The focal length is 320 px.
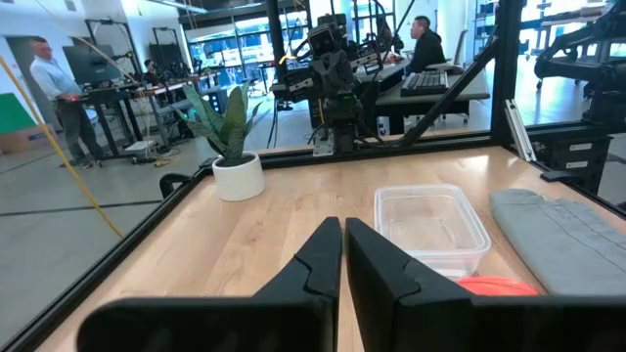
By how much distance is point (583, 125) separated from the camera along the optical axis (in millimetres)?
717

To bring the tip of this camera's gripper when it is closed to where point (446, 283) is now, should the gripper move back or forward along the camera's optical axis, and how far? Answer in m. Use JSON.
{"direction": "back", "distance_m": 0.047}

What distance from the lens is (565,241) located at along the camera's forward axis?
37.2 cm

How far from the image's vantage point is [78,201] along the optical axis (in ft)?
9.55

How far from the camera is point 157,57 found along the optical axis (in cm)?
405.6

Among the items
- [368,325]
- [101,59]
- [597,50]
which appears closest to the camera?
[368,325]

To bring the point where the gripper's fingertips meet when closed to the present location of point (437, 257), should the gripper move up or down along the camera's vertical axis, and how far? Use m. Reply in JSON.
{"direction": "down", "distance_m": 0.064}

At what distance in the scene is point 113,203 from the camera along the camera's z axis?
274.5 cm

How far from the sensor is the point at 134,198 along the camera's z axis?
280.7 centimetres

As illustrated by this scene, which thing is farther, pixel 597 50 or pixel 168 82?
pixel 168 82

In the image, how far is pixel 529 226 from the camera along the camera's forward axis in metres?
0.40

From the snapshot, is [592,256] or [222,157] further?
[222,157]

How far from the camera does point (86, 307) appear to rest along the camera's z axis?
0.40 metres

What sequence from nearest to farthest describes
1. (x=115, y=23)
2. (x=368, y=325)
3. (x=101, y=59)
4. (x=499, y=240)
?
(x=368, y=325)
(x=499, y=240)
(x=101, y=59)
(x=115, y=23)

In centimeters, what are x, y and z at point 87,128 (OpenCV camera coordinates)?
(-265.0, -58.7, 364.7)

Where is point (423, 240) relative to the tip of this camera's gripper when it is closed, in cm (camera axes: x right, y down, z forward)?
(13.8, 6.5, 32.5)

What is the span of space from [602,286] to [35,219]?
3.55 metres

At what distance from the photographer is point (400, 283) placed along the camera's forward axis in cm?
6.4

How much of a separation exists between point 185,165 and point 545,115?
12.116ft

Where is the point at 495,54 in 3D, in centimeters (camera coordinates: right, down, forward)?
(37.9, -26.3, 66.1)

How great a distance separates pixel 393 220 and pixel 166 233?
15.18 inches

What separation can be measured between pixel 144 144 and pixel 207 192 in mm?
3587

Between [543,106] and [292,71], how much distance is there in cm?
368.4

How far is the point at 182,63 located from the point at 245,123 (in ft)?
13.96

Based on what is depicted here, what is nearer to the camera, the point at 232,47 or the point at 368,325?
the point at 368,325

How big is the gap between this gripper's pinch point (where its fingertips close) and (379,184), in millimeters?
521

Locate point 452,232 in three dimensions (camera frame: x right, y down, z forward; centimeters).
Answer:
(19.0, 7.4, 43.9)
